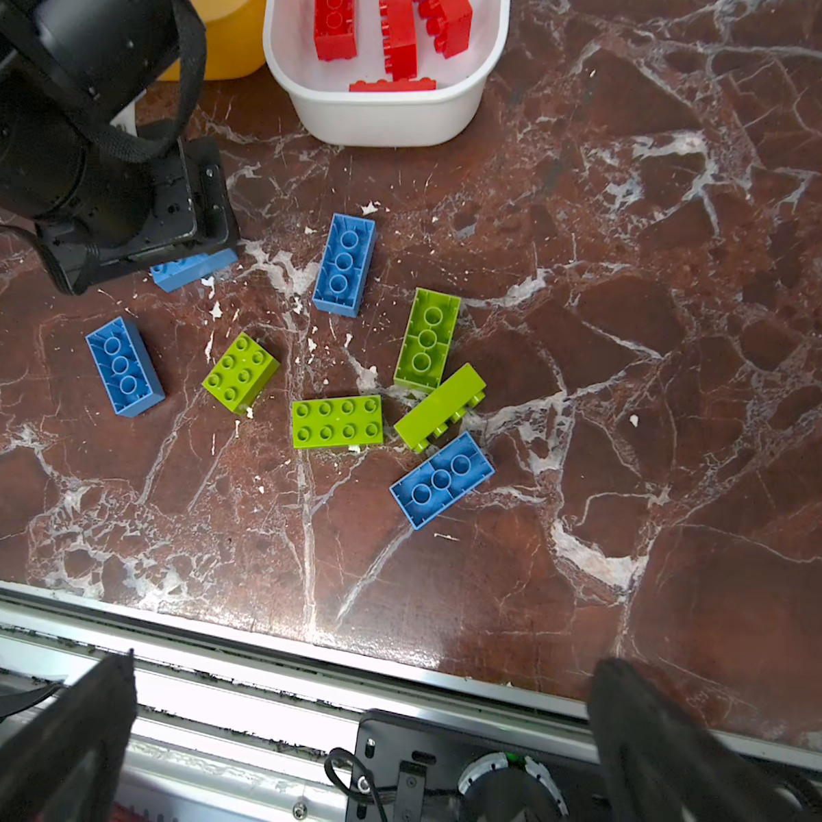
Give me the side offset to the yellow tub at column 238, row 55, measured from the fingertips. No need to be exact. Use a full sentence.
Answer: I need to move sideways to line up with the yellow tub at column 238, row 55, and the move is 9 cm left.
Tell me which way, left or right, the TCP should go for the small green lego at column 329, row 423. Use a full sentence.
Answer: To center on the small green lego at column 329, row 423, the arm must translate left.
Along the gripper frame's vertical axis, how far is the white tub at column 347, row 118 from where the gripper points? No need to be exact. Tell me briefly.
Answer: The gripper should go 11 cm up.
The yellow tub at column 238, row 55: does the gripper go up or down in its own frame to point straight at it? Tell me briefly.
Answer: The gripper should go up.
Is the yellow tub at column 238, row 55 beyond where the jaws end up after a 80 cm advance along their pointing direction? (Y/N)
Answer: N
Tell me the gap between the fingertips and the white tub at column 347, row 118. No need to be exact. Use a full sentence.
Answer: The white tub at column 347, row 118 is located 34 cm from the end effector's fingertips.
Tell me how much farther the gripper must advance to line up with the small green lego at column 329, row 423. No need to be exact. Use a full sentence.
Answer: Moving straight along its axis, the tool tip reaches the level of the small green lego at column 329, row 423 after 23 cm.
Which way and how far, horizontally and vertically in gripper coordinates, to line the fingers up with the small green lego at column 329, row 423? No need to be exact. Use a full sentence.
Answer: It's 2 cm left and 6 cm down in the gripper's frame.
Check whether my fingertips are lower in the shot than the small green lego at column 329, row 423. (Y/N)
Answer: Y.
